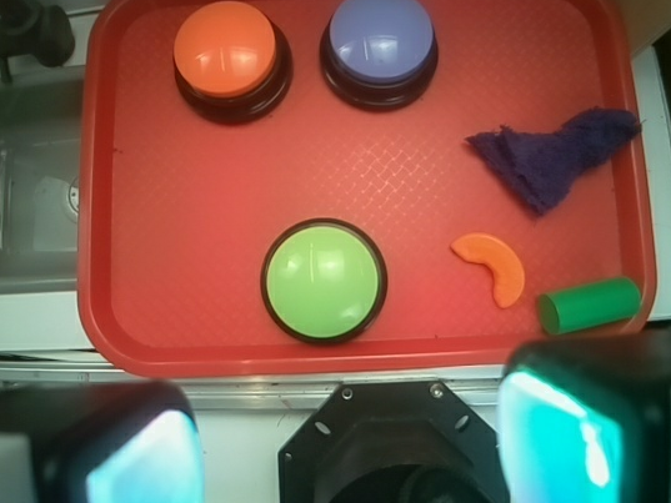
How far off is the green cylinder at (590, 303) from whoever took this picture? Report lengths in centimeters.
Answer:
27.6 cm
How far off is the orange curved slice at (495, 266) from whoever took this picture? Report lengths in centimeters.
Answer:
29.1 cm
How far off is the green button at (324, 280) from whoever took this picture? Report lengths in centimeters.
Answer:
26.6 cm
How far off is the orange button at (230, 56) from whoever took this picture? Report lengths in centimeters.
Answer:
27.7 cm
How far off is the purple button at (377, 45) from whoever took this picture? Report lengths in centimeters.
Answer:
27.5 cm
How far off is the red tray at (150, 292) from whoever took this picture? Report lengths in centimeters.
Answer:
29.3 cm
